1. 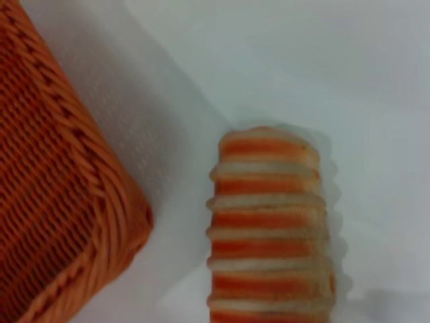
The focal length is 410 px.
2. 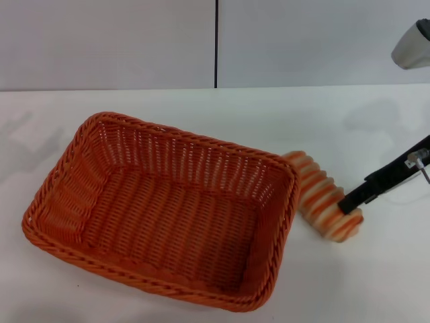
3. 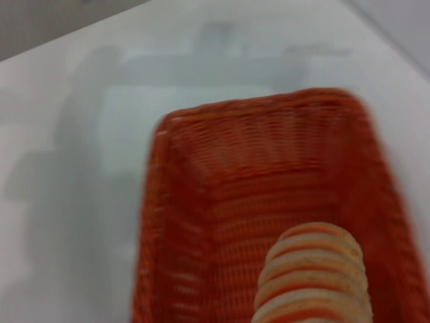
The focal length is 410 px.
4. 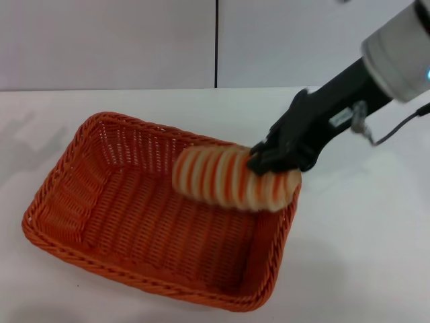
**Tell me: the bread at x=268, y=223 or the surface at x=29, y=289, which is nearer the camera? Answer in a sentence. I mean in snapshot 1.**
Between the surface at x=29, y=289 and the bread at x=268, y=223, the nearer to the camera turns out to be the bread at x=268, y=223.

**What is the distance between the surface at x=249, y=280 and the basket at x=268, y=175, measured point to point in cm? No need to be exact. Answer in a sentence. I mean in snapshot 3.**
The direct distance between the surface at x=249, y=280 and the basket at x=268, y=175 works out to 11 centimetres.

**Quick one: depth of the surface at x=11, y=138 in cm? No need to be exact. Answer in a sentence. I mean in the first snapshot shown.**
The surface at x=11, y=138 sits 30 centimetres from the camera.

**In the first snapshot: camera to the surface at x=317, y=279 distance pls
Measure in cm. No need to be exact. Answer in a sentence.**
In camera coordinates, the surface at x=317, y=279 has a depth of 21 centimetres.

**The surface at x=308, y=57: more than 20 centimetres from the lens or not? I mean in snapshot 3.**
Yes

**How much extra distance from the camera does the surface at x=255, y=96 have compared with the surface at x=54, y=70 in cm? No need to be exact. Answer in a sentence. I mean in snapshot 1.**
The surface at x=255, y=96 is farther from the camera than the surface at x=54, y=70 by 6 centimetres.

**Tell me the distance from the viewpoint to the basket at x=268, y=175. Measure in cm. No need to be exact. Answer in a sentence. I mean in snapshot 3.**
Looking through the camera, the basket at x=268, y=175 is about 41 centimetres away.

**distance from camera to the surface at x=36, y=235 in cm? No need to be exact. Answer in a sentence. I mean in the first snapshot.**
The surface at x=36, y=235 sits 28 centimetres from the camera.

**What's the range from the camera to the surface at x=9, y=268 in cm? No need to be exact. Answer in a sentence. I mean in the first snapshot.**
The surface at x=9, y=268 sits 28 centimetres from the camera.

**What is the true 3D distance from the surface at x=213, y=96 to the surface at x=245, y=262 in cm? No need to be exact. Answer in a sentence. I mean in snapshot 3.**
From the surface at x=213, y=96 to the surface at x=245, y=262 it is 22 centimetres.

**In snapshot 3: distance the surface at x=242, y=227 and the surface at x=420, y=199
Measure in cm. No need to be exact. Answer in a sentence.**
As the crow flies, the surface at x=242, y=227 to the surface at x=420, y=199 is 17 centimetres.

